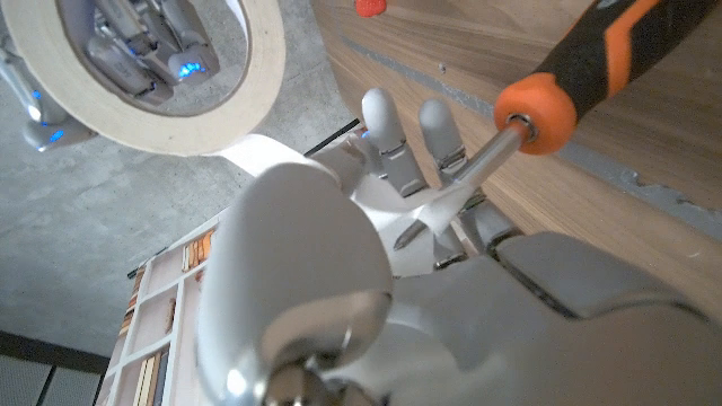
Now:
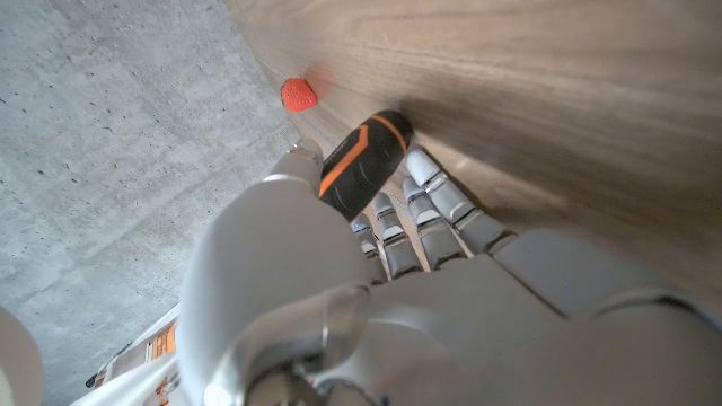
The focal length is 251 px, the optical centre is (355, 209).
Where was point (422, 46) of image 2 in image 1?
out of view
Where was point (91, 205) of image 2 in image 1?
hidden
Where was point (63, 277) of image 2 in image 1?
[113, 178]
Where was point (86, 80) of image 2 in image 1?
out of view
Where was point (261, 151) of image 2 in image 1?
[298, 87]
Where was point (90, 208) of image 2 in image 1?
hidden
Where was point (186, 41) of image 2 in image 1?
out of view
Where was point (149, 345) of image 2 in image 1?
[186, 248]
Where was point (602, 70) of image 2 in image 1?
out of view
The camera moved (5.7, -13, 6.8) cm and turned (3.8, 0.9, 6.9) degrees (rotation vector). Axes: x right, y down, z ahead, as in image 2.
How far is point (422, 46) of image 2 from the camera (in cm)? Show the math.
Same point in image 1: out of view, so can't triangulate
Estimated depth ≈ 11.3 cm
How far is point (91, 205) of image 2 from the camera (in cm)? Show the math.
Same point in image 1: hidden, so can't triangulate
Estimated depth ≈ 70.1 cm
